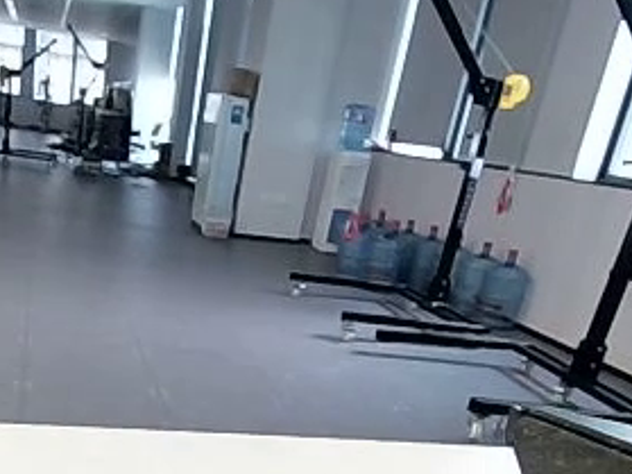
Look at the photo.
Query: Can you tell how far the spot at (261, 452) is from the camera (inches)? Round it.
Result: 17 inches
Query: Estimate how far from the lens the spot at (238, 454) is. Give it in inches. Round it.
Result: 17 inches
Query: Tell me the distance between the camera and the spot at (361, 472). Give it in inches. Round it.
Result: 17 inches
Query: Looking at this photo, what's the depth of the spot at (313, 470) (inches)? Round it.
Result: 17 inches
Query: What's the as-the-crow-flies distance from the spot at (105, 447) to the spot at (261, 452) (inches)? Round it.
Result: 4 inches
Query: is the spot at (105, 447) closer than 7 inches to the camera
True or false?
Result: false
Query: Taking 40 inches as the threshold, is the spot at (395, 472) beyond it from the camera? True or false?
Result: false
